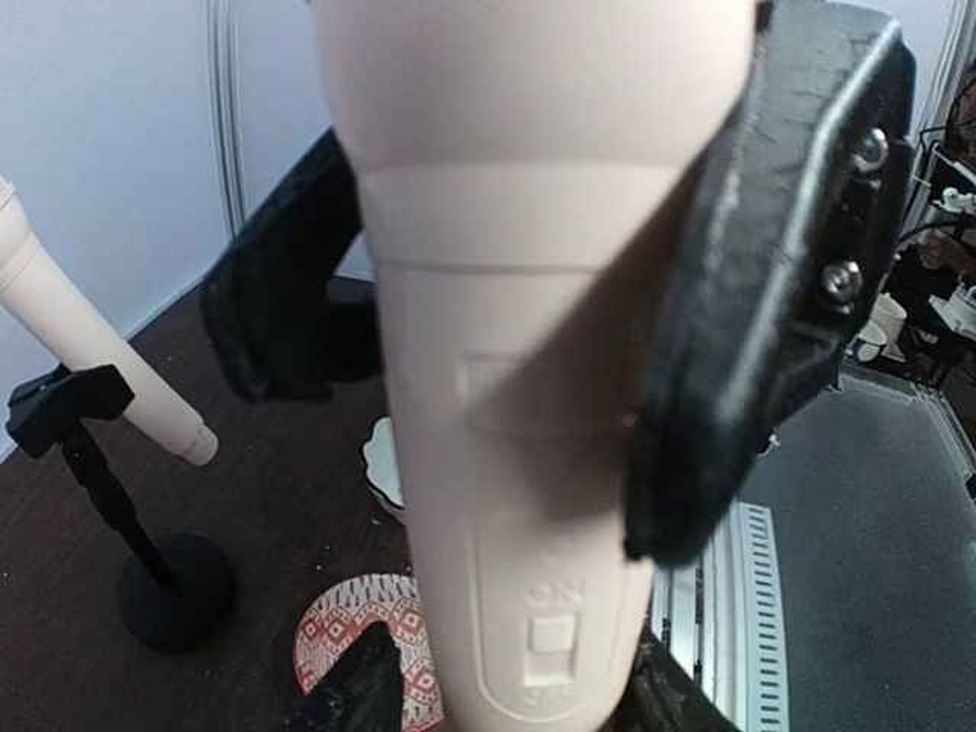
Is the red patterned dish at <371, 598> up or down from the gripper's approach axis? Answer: You'd move down.
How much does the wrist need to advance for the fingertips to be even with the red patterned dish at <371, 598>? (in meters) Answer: 0.181 meters.
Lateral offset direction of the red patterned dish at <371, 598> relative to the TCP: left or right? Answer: Left, no doubt.
